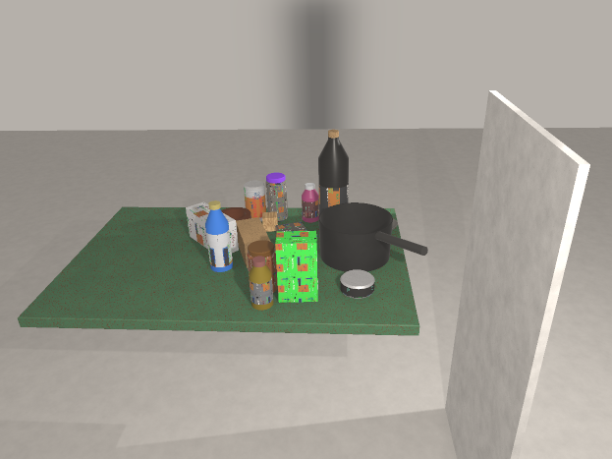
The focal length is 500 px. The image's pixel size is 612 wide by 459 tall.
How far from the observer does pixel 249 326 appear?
45.59 inches

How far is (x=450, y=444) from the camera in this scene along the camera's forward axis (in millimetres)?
1929

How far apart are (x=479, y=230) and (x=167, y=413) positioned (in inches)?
57.46

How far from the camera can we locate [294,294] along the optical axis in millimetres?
1206

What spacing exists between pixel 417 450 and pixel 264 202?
3.682 ft

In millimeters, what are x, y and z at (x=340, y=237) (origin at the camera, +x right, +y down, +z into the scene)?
(88, 20, 1292)

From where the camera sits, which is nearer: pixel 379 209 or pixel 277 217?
pixel 379 209

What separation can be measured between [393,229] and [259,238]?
0.44m

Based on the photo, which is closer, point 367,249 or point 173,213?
point 367,249

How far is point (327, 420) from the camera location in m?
2.05

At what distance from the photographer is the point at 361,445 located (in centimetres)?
193.7

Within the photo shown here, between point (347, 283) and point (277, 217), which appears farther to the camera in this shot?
point (277, 217)

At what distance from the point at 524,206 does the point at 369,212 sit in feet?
1.37

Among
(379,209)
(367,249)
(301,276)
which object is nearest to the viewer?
(301,276)

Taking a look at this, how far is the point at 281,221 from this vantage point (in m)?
1.62

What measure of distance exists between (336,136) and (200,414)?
1.34m

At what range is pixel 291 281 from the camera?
46.84 inches

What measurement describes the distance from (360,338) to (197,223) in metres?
1.32

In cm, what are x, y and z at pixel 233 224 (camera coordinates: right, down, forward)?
(-20.3, -1.4, 140.9)

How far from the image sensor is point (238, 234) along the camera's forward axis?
1.44 metres

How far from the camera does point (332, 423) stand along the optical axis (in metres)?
2.04

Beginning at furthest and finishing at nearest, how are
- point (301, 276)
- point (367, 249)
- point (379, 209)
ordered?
point (379, 209)
point (367, 249)
point (301, 276)

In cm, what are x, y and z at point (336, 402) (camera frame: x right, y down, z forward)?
(12.9, 73.4, 213.5)
